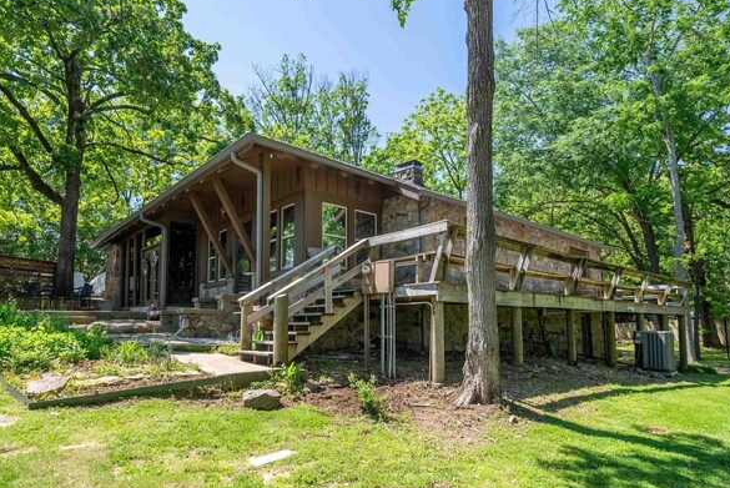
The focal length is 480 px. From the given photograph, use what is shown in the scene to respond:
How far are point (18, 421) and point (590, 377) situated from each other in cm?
895

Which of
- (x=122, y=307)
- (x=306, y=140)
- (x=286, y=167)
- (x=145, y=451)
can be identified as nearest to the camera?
(x=145, y=451)

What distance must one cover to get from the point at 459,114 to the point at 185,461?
24.8 meters

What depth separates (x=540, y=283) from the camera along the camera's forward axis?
45.4 feet

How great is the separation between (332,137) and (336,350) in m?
18.9

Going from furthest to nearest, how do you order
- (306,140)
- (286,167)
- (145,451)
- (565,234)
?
1. (306,140)
2. (565,234)
3. (286,167)
4. (145,451)

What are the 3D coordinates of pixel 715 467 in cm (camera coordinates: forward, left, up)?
(445, -322, -205)

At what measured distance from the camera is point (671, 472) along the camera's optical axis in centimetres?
418

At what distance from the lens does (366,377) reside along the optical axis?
6.99m

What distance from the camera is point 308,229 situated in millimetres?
9816

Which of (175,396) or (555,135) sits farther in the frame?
(555,135)

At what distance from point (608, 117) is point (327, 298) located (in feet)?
48.1

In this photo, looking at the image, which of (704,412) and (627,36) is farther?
(627,36)

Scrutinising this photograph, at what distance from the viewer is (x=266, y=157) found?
29.3 ft

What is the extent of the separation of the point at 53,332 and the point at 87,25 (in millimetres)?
10139

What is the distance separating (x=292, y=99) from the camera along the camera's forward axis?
26.4m

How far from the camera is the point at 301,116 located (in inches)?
1038

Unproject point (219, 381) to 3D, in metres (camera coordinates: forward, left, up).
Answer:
(5.69, 1.74, -1.63)

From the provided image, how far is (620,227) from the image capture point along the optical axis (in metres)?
25.9

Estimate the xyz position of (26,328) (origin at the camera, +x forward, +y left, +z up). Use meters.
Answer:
(7.54, 5.36, -1.34)

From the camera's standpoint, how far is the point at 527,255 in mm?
8329

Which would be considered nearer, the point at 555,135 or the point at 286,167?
the point at 286,167

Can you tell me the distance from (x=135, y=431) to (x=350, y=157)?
23.5 m
